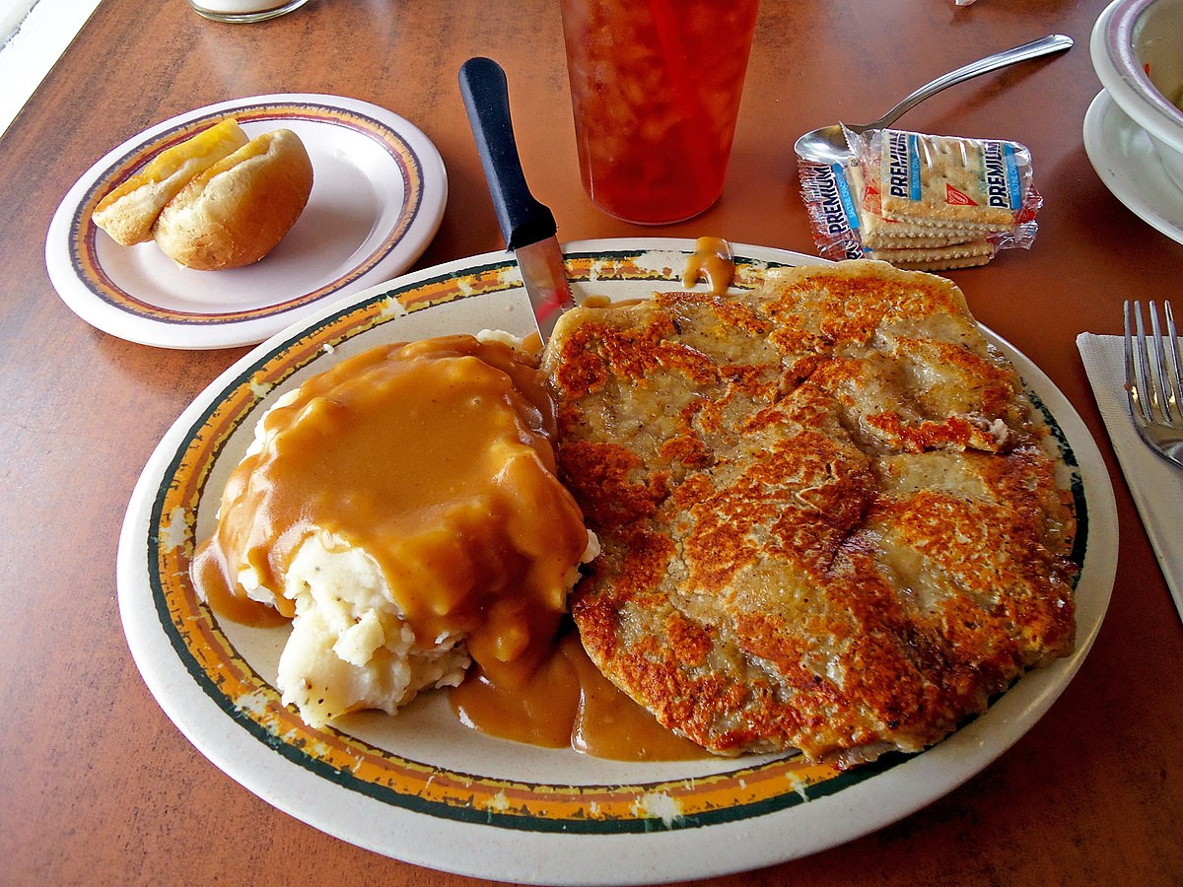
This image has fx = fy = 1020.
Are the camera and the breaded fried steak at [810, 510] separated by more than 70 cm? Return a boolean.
false
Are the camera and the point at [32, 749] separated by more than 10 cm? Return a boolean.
true
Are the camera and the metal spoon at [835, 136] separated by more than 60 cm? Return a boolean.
false
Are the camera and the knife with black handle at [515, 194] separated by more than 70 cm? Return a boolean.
false
